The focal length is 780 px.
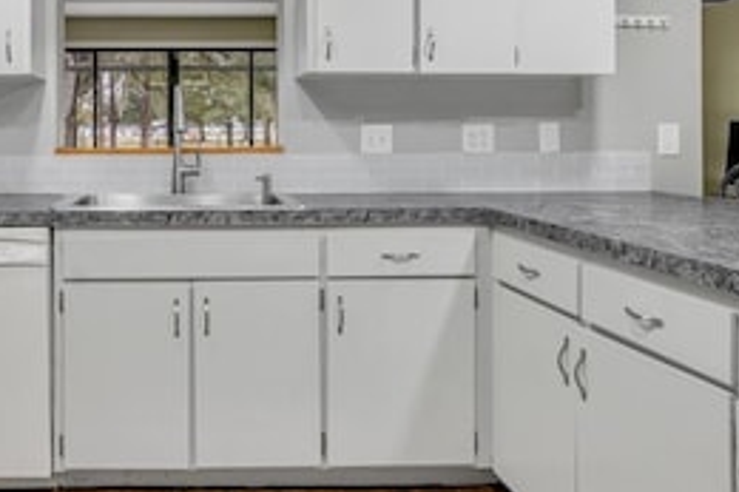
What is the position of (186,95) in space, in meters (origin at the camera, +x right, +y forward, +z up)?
(-0.77, 3.18, 0.64)

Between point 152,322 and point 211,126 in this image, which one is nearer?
point 152,322

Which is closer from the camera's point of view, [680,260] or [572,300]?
[680,260]

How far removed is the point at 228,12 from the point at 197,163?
2.34 ft

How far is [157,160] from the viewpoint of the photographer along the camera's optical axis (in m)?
2.88

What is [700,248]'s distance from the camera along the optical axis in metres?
1.79

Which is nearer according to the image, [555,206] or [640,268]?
[640,268]

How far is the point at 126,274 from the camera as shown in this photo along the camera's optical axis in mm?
2331

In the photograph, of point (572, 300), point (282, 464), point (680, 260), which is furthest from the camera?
point (282, 464)

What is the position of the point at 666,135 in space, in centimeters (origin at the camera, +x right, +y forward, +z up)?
(108, 334, 45)

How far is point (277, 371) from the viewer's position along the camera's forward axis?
8.18 feet

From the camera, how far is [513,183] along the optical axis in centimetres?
322

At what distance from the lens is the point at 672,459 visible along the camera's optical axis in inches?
70.5

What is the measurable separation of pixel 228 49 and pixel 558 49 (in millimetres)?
1278

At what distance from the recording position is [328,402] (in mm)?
2545

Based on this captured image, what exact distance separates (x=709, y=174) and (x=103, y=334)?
22.6ft

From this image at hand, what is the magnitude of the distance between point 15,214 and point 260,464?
3.53ft

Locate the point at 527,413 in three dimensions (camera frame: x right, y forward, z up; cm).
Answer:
(39, 242, -44)

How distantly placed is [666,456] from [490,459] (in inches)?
37.1

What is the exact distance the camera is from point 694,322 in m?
1.68

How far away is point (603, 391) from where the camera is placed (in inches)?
79.7

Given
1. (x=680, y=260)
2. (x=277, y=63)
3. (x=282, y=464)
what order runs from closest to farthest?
(x=680, y=260) < (x=282, y=464) < (x=277, y=63)

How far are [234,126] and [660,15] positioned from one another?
5.52 feet
